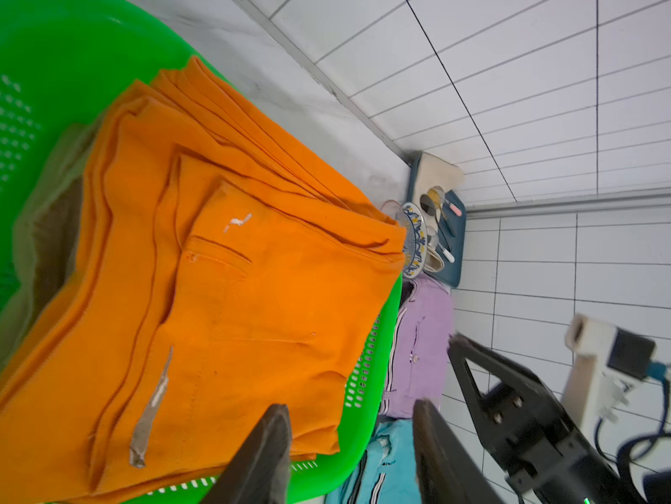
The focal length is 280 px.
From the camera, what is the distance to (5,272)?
0.579ft

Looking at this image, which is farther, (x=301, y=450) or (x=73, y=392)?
(x=301, y=450)

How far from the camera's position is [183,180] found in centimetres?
18.5

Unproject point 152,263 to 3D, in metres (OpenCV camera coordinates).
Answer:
(-0.114, 0.007, 0.174)

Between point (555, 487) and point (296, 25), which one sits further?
point (296, 25)

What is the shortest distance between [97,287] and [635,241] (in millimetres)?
895

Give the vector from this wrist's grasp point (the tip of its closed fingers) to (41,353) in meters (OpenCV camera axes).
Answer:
(-0.141, -0.005, 0.039)

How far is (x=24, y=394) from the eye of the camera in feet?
0.43

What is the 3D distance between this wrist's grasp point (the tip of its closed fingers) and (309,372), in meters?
0.20

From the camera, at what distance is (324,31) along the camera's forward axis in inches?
13.10

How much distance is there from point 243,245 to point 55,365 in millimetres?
119

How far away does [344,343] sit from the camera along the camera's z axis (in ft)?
1.01

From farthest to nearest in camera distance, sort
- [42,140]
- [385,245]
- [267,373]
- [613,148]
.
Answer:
[613,148], [385,245], [267,373], [42,140]

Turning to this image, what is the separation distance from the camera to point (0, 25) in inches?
5.14

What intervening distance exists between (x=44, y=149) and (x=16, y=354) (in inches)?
5.12

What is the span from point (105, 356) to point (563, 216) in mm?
878

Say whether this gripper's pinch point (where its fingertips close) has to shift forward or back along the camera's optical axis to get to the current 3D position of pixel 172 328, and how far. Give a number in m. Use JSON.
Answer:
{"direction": "forward", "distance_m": 0.090}

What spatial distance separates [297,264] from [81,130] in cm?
17.9

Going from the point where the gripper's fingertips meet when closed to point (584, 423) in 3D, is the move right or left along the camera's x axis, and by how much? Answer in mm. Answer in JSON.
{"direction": "right", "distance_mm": 177}

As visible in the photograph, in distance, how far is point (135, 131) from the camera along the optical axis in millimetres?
168

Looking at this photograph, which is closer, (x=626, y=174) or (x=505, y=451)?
(x=505, y=451)

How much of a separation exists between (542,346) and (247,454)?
811mm

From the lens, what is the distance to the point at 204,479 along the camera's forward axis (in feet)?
0.66

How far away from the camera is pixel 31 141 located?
0.586 ft

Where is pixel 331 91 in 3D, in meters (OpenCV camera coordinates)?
(-0.006, -0.223, 0.418)

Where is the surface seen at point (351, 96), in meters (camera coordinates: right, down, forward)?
(0.025, -0.226, 0.437)

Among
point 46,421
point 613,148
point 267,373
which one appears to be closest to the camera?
point 46,421
